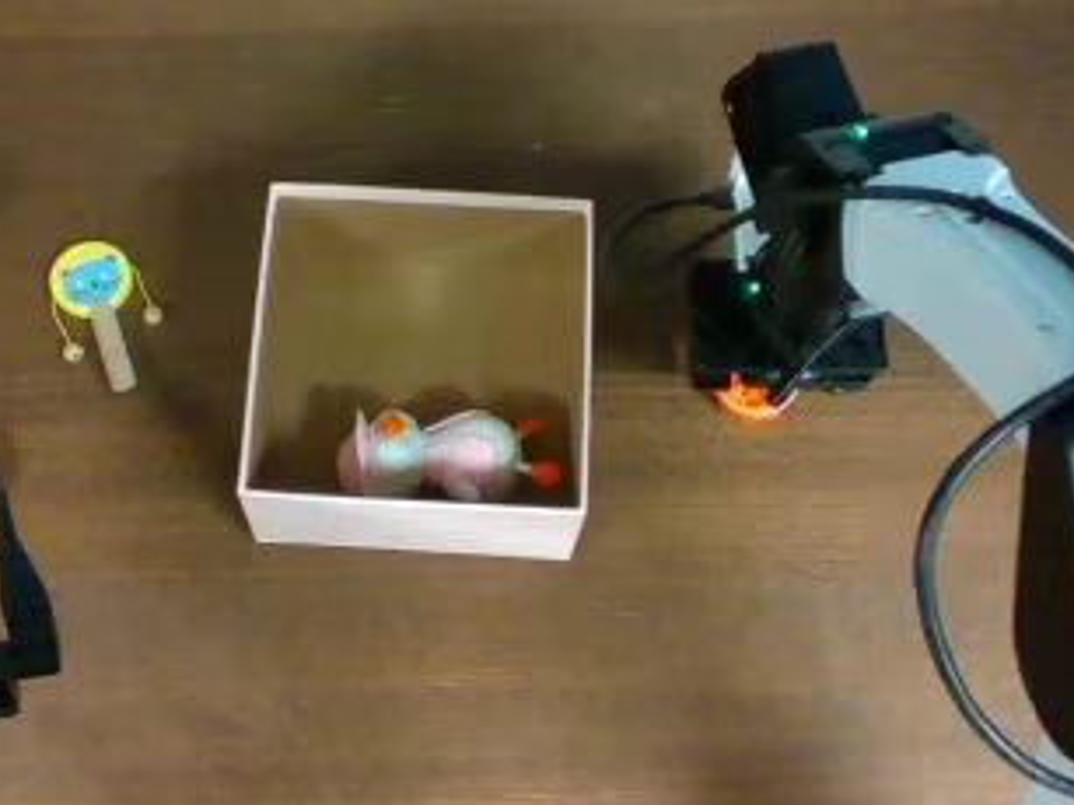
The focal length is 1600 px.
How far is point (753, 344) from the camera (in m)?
0.844
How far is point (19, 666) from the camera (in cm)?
75.6
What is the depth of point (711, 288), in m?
0.857
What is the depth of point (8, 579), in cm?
72.5
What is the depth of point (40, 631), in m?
0.730
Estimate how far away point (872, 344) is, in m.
0.851
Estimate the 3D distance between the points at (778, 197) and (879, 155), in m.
0.049
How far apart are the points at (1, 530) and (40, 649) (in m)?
0.058
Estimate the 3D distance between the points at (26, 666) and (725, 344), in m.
0.390
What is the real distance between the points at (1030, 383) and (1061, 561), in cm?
6.9
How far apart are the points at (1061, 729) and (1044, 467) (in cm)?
9.4
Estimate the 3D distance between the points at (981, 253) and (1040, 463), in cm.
11.4
